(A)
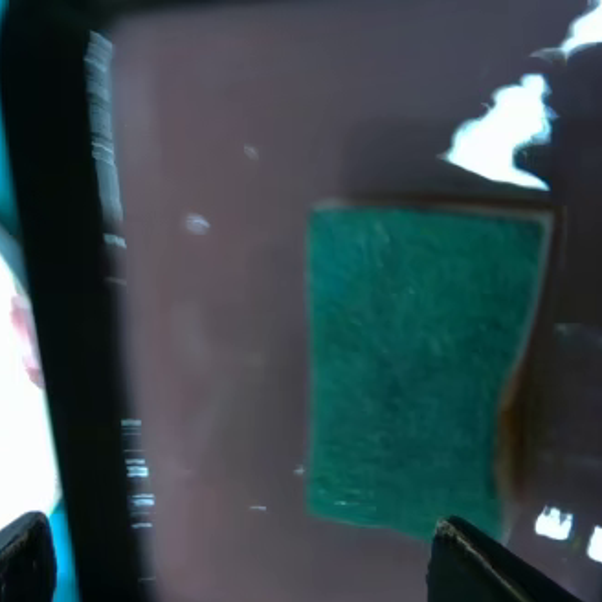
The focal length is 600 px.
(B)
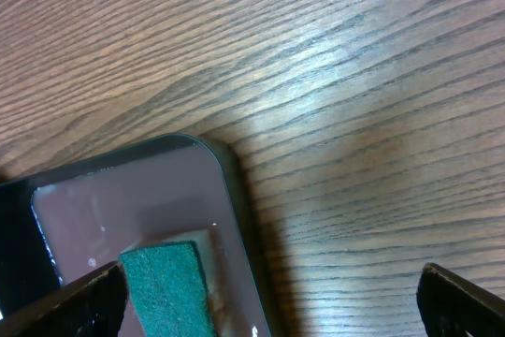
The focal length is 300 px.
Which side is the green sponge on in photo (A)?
right
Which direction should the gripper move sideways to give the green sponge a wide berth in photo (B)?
right
